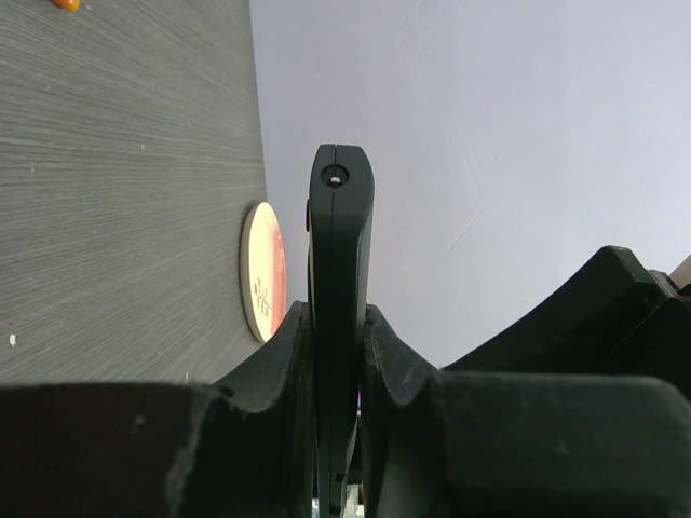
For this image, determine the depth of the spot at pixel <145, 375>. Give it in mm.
The depth is 302 millimeters.

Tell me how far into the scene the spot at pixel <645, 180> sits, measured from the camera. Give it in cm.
70.3 centimeters.

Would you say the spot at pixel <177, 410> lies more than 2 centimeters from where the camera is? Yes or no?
yes

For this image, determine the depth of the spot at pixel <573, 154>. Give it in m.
About 0.702 meters.

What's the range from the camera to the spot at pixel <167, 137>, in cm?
Somewhere near 35.8 centimeters.

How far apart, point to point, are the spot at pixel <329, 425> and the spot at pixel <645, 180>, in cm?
That's roughly 79.4 centimeters.

